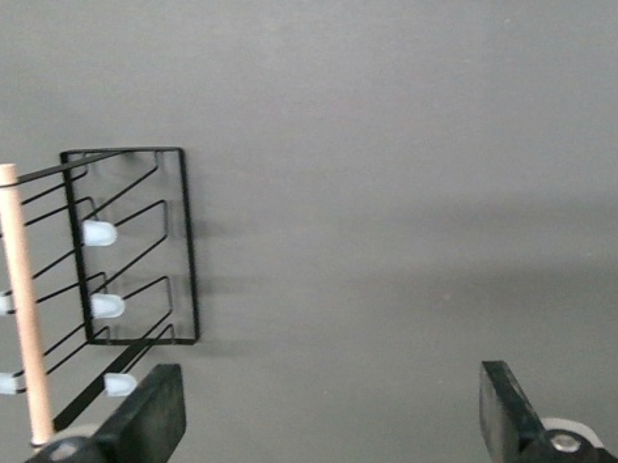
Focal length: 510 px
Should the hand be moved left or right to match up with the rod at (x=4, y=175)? It's left for the rod at (x=4, y=175).
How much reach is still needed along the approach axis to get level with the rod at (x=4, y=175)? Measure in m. 0.212 metres in the pointing direction.
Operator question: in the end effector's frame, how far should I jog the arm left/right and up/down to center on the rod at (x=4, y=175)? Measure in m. Move the gripper 0.256 metres left and 0.065 metres up.
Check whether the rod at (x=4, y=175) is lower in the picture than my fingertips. No.
